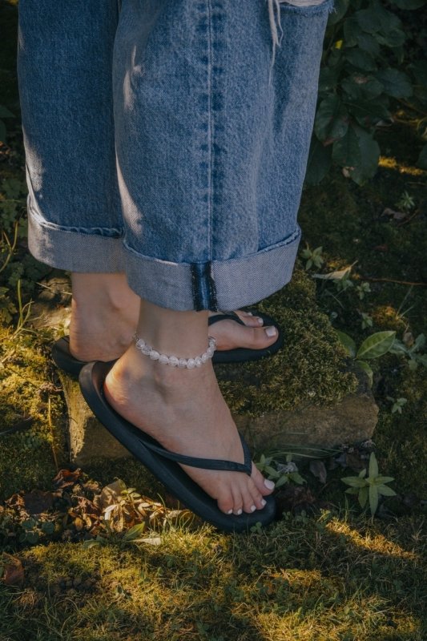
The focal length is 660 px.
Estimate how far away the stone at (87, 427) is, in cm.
185.0
